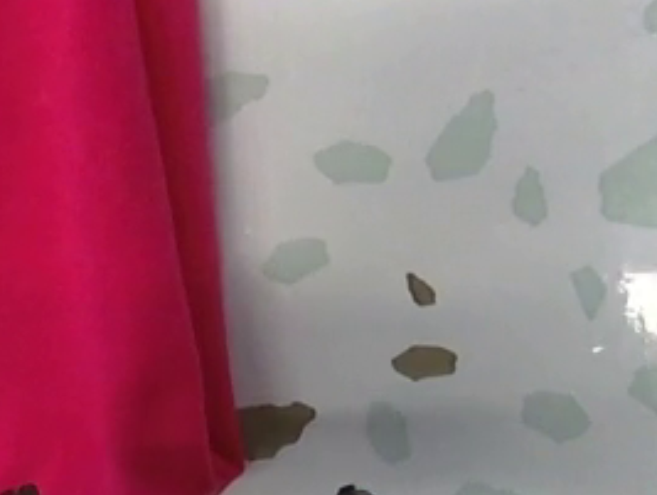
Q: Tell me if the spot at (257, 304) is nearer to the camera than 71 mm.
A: Nope.
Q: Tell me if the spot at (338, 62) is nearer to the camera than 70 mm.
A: Nope.
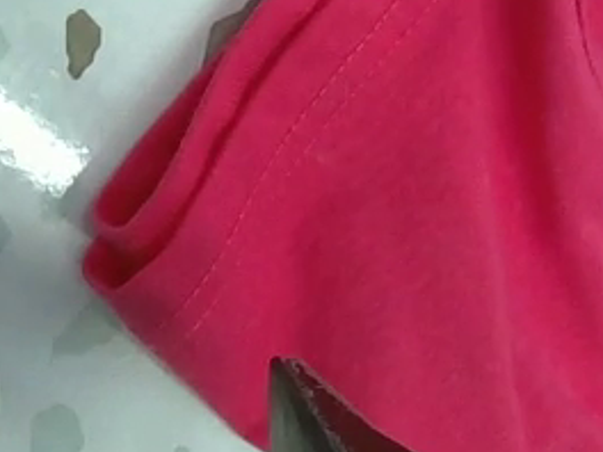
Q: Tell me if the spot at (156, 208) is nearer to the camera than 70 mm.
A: Nope.
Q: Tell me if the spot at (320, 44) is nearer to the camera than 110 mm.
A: Nope.
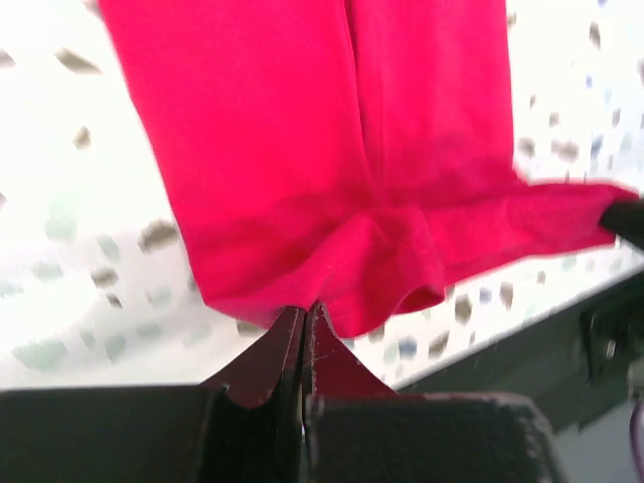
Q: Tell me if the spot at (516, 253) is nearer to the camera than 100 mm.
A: Nope.
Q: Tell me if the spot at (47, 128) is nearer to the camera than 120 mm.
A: Nope.
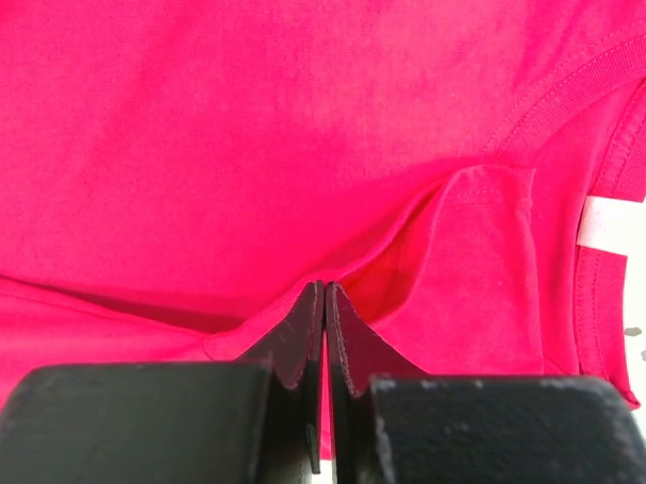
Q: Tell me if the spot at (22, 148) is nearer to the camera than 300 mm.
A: Yep.
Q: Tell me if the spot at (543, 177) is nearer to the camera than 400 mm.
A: Yep.
